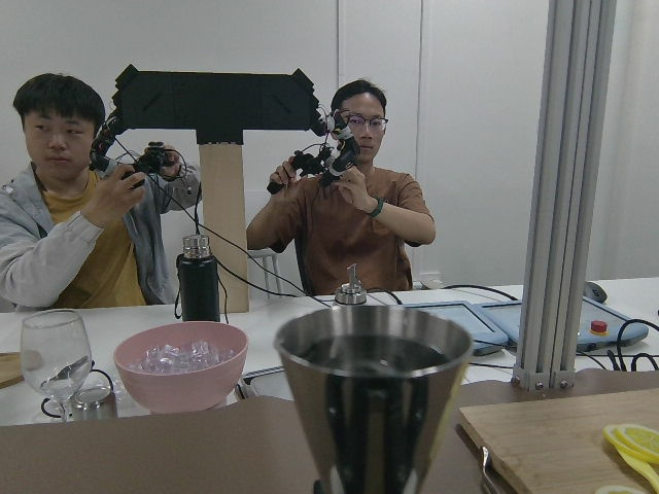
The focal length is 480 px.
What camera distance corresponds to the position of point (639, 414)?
0.503 m

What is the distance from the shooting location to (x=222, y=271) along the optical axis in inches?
43.84

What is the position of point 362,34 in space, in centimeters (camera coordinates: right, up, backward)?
(15.8, 103.5, -229.9)

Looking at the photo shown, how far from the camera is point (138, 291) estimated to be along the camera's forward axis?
135.4 cm

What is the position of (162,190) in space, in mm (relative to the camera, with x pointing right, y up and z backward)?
(-467, 164, -1333)

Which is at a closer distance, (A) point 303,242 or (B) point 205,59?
(A) point 303,242

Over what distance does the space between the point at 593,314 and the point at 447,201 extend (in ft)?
5.114

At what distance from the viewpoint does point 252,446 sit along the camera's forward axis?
0.476 meters

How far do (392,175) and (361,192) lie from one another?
40.6cm

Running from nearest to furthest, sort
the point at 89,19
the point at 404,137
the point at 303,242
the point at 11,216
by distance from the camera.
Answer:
the point at 11,216 < the point at 303,242 < the point at 89,19 < the point at 404,137

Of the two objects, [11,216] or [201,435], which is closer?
[201,435]

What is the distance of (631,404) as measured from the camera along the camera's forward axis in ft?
1.708

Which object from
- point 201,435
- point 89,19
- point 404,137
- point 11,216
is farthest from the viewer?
point 404,137

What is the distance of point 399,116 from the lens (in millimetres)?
2421

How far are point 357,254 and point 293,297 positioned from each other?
15.53 inches

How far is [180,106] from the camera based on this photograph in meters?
1.020

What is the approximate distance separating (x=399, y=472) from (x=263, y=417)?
1.224 ft

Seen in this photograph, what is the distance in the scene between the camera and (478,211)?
2.613 meters

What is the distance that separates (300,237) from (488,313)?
2.491 feet

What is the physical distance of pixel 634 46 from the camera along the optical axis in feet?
7.326

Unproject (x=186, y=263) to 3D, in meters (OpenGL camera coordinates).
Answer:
(-0.262, -0.026, -0.876)

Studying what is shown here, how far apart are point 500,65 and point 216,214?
1.988 metres

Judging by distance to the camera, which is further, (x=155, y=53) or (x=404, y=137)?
(x=404, y=137)
